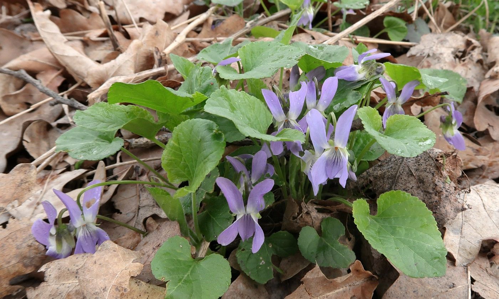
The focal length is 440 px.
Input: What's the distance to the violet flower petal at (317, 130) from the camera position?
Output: roughly 0.133 meters
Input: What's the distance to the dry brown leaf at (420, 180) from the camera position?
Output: roughly 0.167 meters
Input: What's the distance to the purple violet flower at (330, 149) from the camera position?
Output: roughly 0.137 meters
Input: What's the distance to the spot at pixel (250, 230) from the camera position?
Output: roughly 0.141 meters
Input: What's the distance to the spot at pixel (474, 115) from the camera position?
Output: roughly 0.244 meters
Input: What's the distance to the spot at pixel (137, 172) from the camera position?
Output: roughly 0.203 meters
